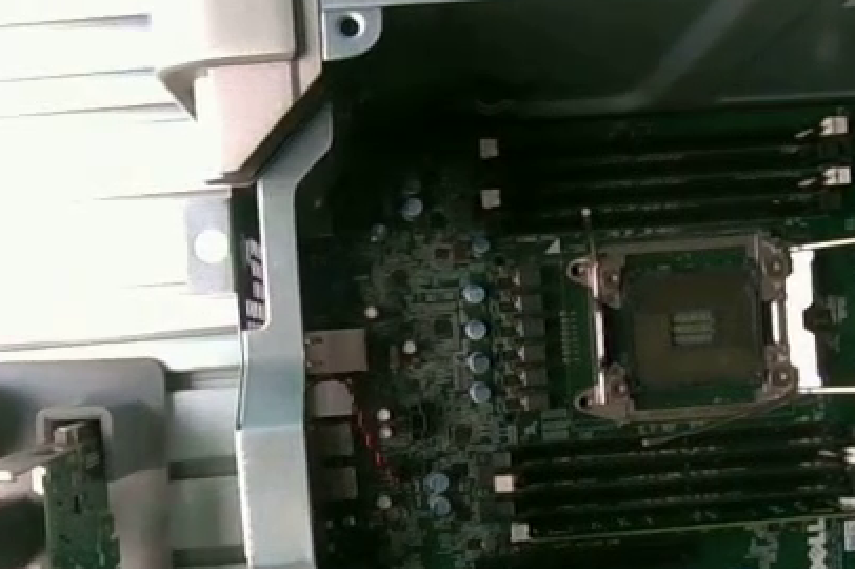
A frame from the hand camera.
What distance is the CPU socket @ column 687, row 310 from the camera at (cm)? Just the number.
35.1

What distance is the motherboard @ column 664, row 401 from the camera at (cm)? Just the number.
35.2

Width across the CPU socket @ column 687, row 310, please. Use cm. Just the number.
8.2

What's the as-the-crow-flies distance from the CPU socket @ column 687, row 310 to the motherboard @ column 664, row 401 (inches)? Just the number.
1.6

